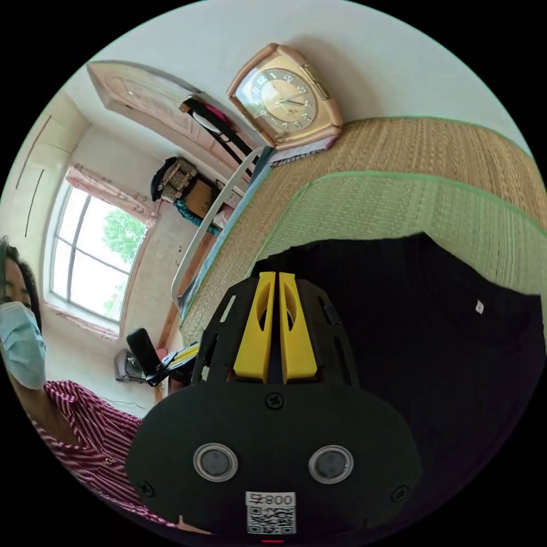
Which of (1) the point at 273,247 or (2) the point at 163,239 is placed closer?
(1) the point at 273,247

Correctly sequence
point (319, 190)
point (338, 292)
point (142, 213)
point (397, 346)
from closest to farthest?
point (397, 346)
point (338, 292)
point (319, 190)
point (142, 213)

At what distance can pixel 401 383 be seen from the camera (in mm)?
147

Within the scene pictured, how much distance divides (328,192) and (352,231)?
15.9 centimetres

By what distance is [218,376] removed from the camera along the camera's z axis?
5.6 centimetres

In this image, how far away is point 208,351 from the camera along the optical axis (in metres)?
0.066

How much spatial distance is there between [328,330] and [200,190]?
2.440m

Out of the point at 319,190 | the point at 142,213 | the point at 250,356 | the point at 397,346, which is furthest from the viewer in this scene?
the point at 142,213

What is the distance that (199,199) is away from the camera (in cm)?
191.7

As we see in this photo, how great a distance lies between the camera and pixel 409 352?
0.514ft

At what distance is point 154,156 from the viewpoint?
1730 mm

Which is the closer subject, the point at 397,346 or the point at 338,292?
the point at 397,346

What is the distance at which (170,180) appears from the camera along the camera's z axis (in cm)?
149.8

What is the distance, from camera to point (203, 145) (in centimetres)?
122.1

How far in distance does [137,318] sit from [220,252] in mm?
3491

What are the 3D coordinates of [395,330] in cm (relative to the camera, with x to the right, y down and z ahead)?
(16.9, 7.2, 18.1)

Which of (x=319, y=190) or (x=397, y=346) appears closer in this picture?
(x=397, y=346)

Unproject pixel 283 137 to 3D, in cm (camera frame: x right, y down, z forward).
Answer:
(3.4, -64.2, 55.2)

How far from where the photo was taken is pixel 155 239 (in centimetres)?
234.9

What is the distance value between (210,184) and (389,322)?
2.490m

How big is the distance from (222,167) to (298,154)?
146.7 cm

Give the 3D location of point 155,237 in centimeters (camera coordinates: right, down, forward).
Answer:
(-216.6, -74.2, 234.0)

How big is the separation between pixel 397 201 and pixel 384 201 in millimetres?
27
